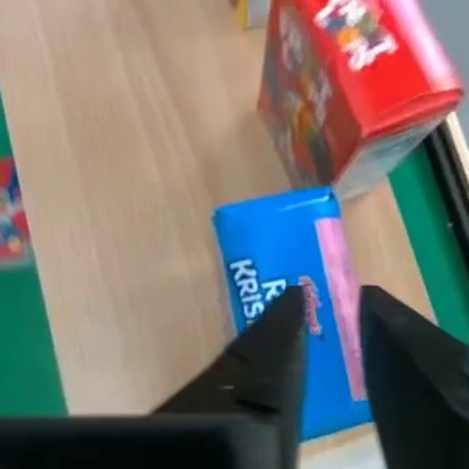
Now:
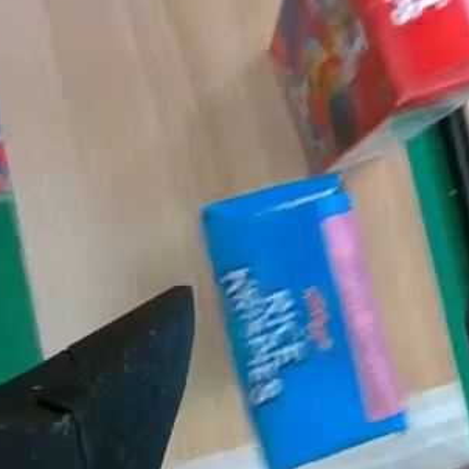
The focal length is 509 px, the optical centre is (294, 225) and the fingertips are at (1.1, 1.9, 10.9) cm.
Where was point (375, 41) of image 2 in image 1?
[337, 86]
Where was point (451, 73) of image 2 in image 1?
[406, 107]
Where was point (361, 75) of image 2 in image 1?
[330, 116]
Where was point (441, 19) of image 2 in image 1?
[392, 62]
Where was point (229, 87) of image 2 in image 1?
[224, 143]
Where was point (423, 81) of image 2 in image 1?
[382, 115]
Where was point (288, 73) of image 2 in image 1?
[275, 124]
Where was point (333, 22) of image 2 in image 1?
[304, 75]
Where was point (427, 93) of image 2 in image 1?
[388, 126]
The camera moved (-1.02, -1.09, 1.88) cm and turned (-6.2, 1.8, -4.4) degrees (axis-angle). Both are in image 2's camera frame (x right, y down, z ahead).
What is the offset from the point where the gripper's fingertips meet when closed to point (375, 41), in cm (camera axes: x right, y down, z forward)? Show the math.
Same point in image 1: (337, 86)
Lens distortion: small
Without the rotation = (337, 86) rotated by (6.2, -1.8, 4.4) degrees = (335, 29)
Disparity in x = 335 - 375 = -40 px
Pixels from centre = 335 - 294 = 41 px
Depth = (focal length * move right - pixels from centre * move ahead) / disparity = (509 * (-1.02) - 41 * 1.88) / (-40) = (-519.18 - 77.08) / (-40) = -596.26 / (-40) = 14.9 cm
Right of the camera = (x - centre x) * depth / focal length = (375 - 294) * 14.9 / 509 = 2.4 cm
Down from the camera = (y - centre y) * depth / focal length = (41 - 225) * 14.9 / 509 = -5.4 cm
From the fingertips = (right, down, depth) - fingertips = (2.4, -5.4, 14.9) - (1.1, 1.9, 10.9) = (1.3, -7.3, 4.0) cm
Is that point where the fingertips would close? no
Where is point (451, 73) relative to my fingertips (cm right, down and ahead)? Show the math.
Same point in image 1: (406, 107)
Lens distortion: small
Without the rotation = (406, 107) rotated by (6.2, -1.8, 4.4) degrees = (404, 57)
Disparity in x = 404 - 451 = -47 px
Pixels from centre = 404 - 294 = 110 px
Depth = (focal length * move right - pixels from centre * move ahead) / disparity = (509 * (-1.02) - 110 * 1.88) / (-47) = (-519.18 - 206.8) / (-47) = -725.98 / (-47) = 15.4 cm
Right of the camera = (x - centre x) * depth / focal length = (451 - 294) * 15.4 / 509 = 4.8 cm
Down from the camera = (y - centre y) * depth / focal length = (73 - 225) * 15.4 / 509 = -4.6 cm
From the fingertips = (right, down, depth) - fingertips = (4.8, -4.6, 15.4) - (1.1, 1.9, 10.9) = (3.7, -6.5, 4.5) cm
Is that point where the fingertips would close? no
